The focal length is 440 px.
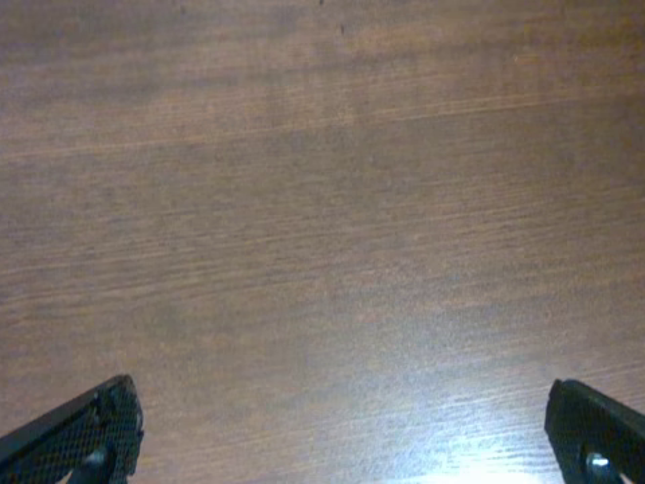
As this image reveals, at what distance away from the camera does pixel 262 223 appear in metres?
0.301

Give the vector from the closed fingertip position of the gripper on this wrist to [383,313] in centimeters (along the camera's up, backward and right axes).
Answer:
(-1.6, -20.9, 3.8)

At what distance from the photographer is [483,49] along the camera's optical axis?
1.053 ft

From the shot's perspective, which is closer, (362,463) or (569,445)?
(569,445)

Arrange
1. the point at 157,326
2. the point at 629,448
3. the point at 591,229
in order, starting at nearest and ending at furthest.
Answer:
the point at 629,448, the point at 157,326, the point at 591,229

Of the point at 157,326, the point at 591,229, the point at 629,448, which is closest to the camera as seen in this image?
the point at 629,448

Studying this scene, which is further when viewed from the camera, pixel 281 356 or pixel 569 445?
pixel 281 356

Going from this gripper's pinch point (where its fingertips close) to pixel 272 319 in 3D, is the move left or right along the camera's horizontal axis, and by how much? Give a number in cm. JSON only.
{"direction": "left", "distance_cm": 3.9}

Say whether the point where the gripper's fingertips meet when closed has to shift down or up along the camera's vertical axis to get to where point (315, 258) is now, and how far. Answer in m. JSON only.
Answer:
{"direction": "up", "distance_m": 0.023}

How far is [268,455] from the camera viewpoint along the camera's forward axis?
0.293m

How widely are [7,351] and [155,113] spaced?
0.583 feet

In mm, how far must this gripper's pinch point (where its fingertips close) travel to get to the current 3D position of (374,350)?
214

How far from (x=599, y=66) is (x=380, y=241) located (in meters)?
0.226

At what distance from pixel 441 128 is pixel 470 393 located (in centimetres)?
19.3

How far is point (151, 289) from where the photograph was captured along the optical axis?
0.293m

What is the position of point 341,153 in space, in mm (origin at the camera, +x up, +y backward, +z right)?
(62, -308, 14)

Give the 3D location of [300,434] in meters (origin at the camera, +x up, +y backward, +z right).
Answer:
(-0.130, -0.295, -0.015)

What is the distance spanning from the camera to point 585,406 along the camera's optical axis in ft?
0.260

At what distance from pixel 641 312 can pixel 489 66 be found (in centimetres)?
22.2

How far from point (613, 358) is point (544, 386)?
0.061 meters

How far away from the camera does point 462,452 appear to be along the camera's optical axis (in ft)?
0.995

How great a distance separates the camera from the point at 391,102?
313 millimetres

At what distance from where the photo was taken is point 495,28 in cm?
32.3

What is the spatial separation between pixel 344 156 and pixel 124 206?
15.1 cm

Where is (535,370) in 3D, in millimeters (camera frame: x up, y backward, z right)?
(-94, -311, 157)

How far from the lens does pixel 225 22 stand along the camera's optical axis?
0.306 meters

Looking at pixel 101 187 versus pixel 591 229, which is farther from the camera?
pixel 591 229
